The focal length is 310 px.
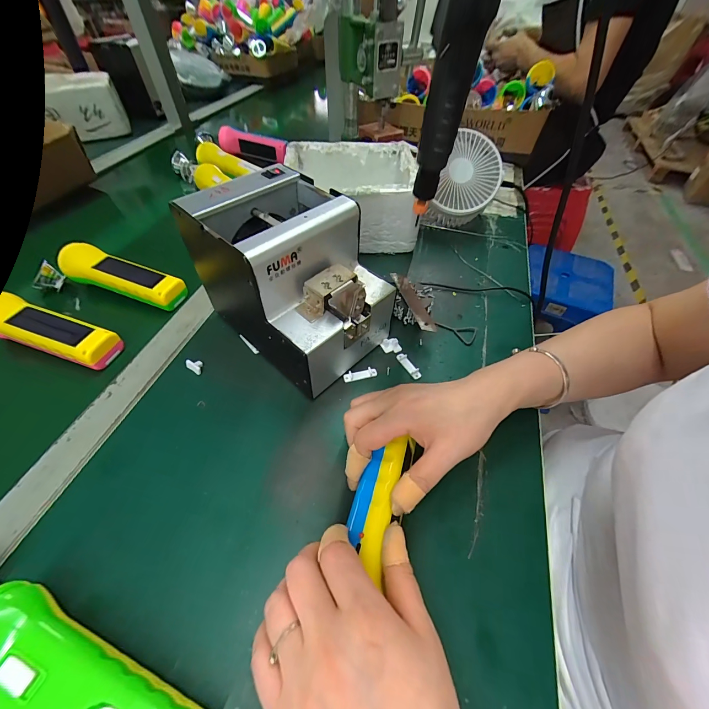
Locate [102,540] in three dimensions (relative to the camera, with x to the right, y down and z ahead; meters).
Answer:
(-0.192, 0.142, 0.240)

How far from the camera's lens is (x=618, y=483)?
0.191 m

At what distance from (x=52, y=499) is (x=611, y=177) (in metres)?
2.826

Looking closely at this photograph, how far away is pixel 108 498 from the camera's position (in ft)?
0.854

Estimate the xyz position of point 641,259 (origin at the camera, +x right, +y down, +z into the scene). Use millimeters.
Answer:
(1449, -480, 1583)

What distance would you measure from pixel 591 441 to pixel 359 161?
50.0 centimetres

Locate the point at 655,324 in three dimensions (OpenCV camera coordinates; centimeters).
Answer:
(27.4, -2.7, 28.6)

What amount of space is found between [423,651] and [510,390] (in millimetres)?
179

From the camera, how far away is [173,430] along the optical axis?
0.979 feet

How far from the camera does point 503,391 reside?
25.1 centimetres

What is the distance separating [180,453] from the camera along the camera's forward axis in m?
0.285

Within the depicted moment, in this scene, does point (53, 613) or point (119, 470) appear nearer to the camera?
point (53, 613)

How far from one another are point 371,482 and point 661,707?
16.8 cm

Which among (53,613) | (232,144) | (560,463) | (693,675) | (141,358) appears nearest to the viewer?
(693,675)

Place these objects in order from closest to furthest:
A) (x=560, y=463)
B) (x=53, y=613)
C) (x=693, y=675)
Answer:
1. (x=693, y=675)
2. (x=53, y=613)
3. (x=560, y=463)

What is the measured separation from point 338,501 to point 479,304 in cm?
30.8

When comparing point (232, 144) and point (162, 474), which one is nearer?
point (162, 474)

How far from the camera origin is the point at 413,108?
617mm

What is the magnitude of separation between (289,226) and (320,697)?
29.0 cm

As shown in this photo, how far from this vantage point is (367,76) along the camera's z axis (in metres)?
0.484

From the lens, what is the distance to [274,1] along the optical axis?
1026mm

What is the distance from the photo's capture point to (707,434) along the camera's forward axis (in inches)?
6.29

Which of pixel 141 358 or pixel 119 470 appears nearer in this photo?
pixel 119 470
